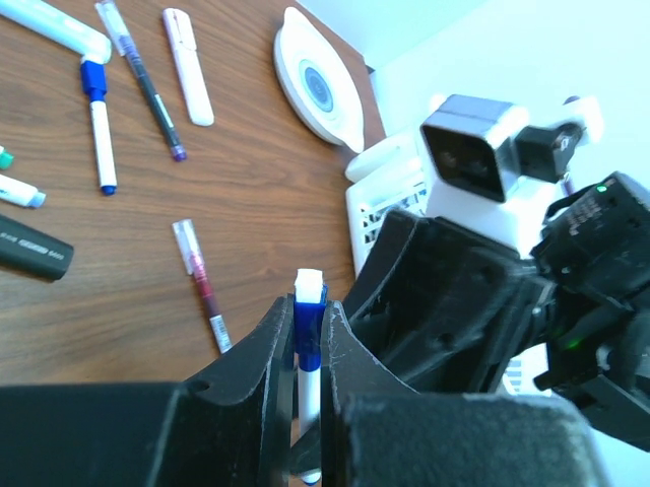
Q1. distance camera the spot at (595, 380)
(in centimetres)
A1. 22.0

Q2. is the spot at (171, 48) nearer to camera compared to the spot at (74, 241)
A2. No.

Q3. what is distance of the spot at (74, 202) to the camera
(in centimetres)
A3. 26.5

